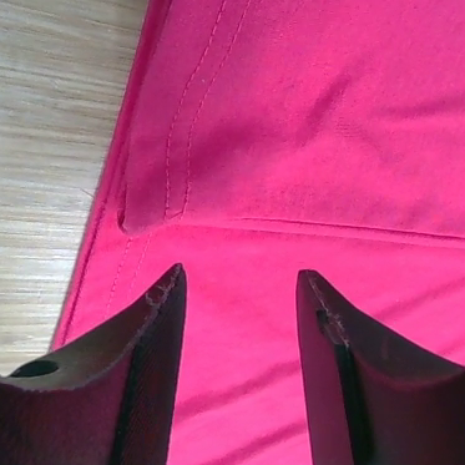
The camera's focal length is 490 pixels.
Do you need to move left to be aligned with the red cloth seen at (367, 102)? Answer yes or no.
no

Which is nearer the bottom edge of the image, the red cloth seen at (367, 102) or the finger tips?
the finger tips

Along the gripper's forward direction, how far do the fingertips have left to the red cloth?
6.1 cm

